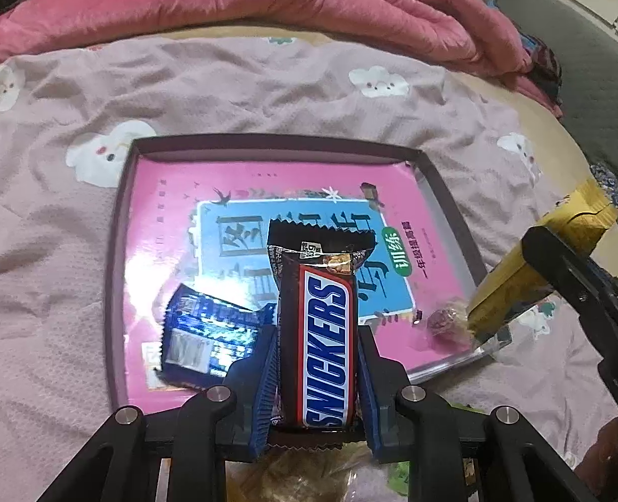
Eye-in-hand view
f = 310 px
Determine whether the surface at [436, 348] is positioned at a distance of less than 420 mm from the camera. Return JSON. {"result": true}
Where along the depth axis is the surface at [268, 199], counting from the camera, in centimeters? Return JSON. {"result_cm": 26.6}
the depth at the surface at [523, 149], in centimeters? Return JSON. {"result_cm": 41.0}
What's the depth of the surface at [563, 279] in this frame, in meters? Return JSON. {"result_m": 0.097}
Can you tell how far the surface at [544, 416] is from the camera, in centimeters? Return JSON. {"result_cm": 21.0}
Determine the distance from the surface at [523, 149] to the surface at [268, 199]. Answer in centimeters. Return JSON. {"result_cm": 43.5}
